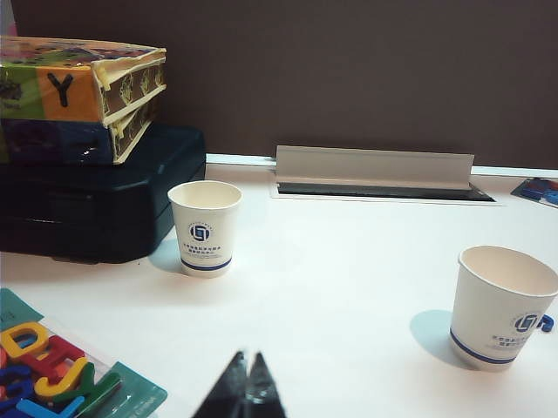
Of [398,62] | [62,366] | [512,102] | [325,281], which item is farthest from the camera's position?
[512,102]

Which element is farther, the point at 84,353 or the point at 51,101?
the point at 51,101

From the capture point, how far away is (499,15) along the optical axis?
0.655 m

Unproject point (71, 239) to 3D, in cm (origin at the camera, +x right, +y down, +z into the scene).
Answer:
(-22.4, 3.1, 41.3)

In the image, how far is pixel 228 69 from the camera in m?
0.662

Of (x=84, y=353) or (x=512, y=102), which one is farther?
(x=512, y=102)

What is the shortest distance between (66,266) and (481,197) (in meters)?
0.635

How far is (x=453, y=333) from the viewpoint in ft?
1.115

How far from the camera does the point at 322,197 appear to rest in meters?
0.636

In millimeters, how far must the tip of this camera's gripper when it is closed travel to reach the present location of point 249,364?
235

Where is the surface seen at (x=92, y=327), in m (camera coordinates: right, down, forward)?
(-0.164, 0.100, 0.336)

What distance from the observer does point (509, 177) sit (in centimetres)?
80.3

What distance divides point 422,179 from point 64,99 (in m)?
0.590

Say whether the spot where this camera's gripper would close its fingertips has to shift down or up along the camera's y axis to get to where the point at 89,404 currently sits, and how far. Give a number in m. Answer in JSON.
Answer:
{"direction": "down", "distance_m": 0.075}

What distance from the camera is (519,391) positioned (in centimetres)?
31.0

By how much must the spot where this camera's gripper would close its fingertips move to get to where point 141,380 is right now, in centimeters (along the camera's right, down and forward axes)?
(-8.4, 7.3, 16.2)

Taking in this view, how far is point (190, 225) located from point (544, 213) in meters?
0.576

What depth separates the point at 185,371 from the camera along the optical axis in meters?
0.302

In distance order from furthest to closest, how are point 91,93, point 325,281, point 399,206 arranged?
point 399,206
point 325,281
point 91,93

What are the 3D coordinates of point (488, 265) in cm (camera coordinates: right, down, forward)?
(17.6, 4.8, 34.6)

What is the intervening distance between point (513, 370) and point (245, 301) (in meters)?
0.238

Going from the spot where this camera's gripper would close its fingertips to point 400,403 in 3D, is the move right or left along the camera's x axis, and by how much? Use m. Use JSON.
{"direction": "right", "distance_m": 0.093}

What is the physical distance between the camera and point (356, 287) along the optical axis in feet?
1.373

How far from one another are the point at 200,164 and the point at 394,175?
356 millimetres

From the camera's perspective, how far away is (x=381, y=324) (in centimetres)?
36.9

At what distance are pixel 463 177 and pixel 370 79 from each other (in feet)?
0.837
